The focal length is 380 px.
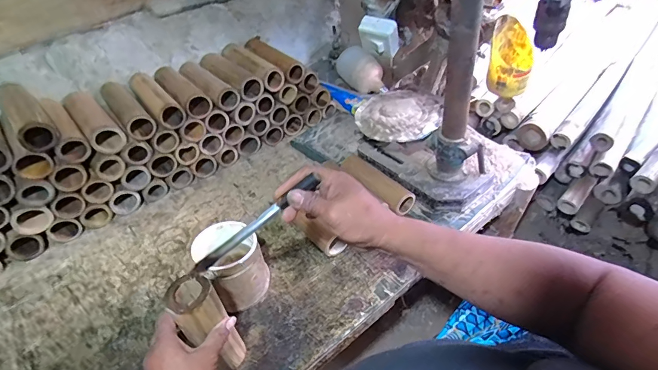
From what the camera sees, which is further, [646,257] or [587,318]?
[646,257]

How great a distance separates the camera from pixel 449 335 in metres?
0.610

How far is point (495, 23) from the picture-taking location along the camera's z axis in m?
0.809

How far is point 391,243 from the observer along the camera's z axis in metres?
0.412

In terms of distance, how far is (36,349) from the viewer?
61.9 centimetres

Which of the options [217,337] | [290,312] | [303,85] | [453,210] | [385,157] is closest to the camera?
[217,337]

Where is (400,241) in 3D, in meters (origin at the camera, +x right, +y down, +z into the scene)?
(0.080, 0.063, 0.411)

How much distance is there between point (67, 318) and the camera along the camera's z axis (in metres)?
0.656

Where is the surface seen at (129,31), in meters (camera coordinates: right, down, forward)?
(-0.411, -0.317, 0.850)

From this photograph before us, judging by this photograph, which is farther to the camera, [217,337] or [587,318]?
[217,337]

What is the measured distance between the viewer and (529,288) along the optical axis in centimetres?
37.7

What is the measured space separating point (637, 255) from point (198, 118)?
1.161 metres

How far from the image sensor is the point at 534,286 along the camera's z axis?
37.3 cm

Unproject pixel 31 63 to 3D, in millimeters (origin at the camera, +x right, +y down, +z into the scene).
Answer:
(-558, -226, 779)

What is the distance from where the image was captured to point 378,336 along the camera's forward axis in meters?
1.102

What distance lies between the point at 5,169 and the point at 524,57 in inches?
40.30

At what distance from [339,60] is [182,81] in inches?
16.46

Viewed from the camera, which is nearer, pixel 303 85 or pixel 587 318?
pixel 587 318

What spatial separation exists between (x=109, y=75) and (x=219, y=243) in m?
0.492

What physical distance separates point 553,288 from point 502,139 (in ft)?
2.410

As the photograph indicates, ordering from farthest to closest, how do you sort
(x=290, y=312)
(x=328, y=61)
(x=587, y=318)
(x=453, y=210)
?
1. (x=328, y=61)
2. (x=453, y=210)
3. (x=290, y=312)
4. (x=587, y=318)

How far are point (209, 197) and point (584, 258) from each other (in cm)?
70.9

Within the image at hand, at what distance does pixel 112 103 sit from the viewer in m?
0.806
